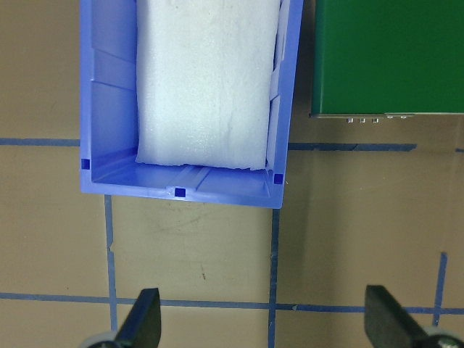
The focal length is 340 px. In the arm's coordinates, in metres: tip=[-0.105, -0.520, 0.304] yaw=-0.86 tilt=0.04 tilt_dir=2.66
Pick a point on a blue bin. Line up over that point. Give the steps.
Blue bin: at (110, 170)
Where the gripper would land: (252, 187)
Offset right in the picture ≈ -0.155 m
Offset up in the picture ≈ 0.039 m
Picture right, in the arm's axes = (cos(yaw), sin(yaw)) = (cos(-0.86), sin(-0.86)) = (0.652, -0.758)
Picture up, in the arm's axes = (-sin(yaw), cos(yaw)) = (0.758, 0.652)
Move = offset right × picture right + offset up × picture up = -0.155 × (0.652, -0.758) + 0.039 × (0.758, 0.652) = (-0.071, 0.143) m
New position = tip + move = (-0.105, -0.520) + (-0.071, 0.143) = (-0.176, -0.377) m
Length of the move = √((-0.071)² + 0.143²) = 0.160 m
Lined up already (within 0.02 m)? 0.160 ≥ 0.02, so no
